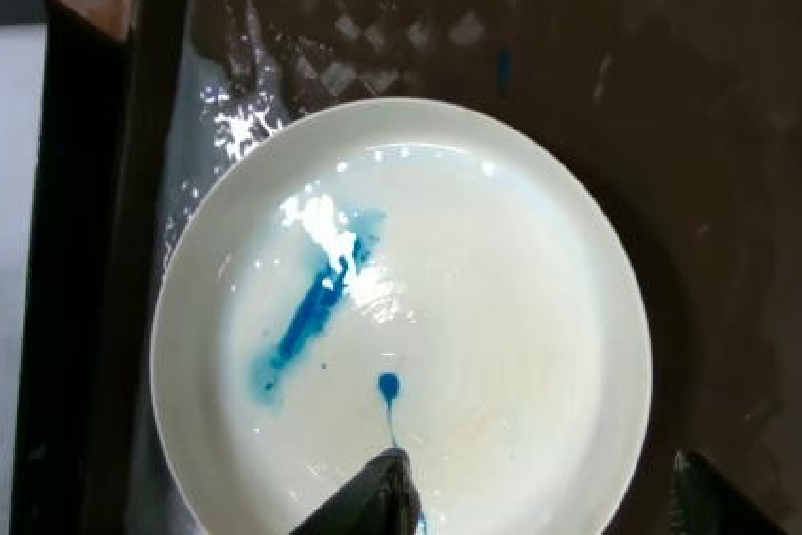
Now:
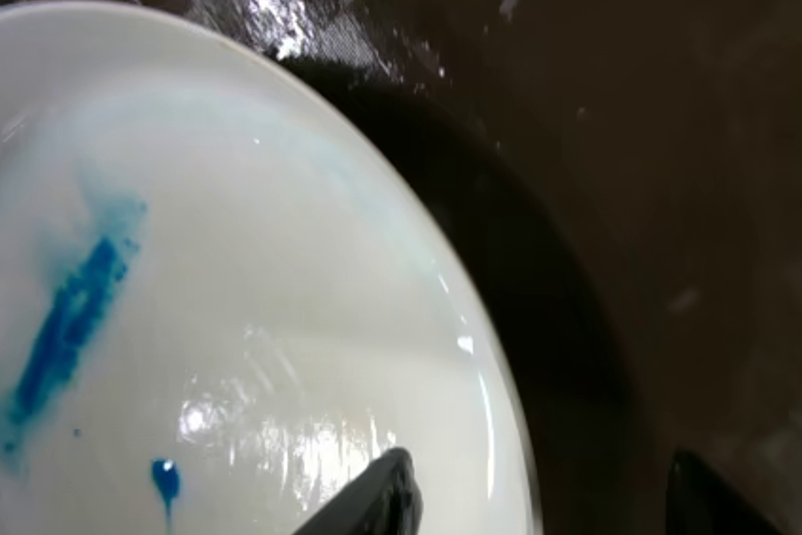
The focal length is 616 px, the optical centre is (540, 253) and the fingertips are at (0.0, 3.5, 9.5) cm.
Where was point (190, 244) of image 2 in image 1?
[415, 233]
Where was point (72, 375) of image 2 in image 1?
[324, 327]
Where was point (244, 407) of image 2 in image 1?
[448, 327]
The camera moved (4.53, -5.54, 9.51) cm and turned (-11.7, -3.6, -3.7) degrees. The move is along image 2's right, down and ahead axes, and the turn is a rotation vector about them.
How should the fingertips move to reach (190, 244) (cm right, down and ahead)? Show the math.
Same point in image 1: (415, 233)
Lens distortion: small
Corrected for the turn = (415, 233) rotated by (11.7, 3.6, 3.7) degrees = (458, 98)
Disparity in x = 458 - 190 = 268 px
Pixels from centre = 458 - 540 = -82 px
Depth = (focal length * move right - pixels from centre * move ahead) / disparity = (616 * 4.53 - (-82) * 9.51) / 268 = (2790.48 - (-779.82)) / 268 = 3570.3 / 268 = 13.3 cm
Right of the camera = (x - centre x) * depth / focal length = (190 - 540) * 13.3 / 616 = -7.6 cm
Down from the camera = (y - centre y) * depth / focal length = (244 - 253) * 13.3 / 616 = -0.2 cm
From the fingertips = (right, down, depth) - fingertips = (-7.6, -0.2, 13.3) - (0.0, 3.5, 9.5) = (-7.6, -3.7, 3.8) cm
Between the fingers? no
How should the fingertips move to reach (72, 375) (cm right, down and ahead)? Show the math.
Same point in image 1: (324, 327)
Lens distortion: small
Corrected for the turn = (324, 327) rotated by (11.7, 3.6, 3.7) degrees = (367, 188)
Disparity in x = 367 - 72 = 295 px
Pixels from centre = 367 - 540 = -173 px
Depth = (focal length * move right - pixels from centre * move ahead) / disparity = (616 * 4.53 - (-173) * 9.51) / 295 = (2790.48 - (-1645.23)) / 295 = 4435.71 / 295 = 15.0 cm
Right of the camera = (x - centre x) * depth / focal length = (72 - 540) * 15.0 / 616 = -11.4 cm
Down from the camera = (y - centre y) * depth / focal length = (375 - 253) * 15.0 / 616 = 3.0 cm
From the fingertips = (right, down, depth) - fingertips = (-11.4, 3.0, 15.0) - (0.0, 3.5, 9.5) = (-11.4, -0.5, 5.5) cm
Between the fingers? no
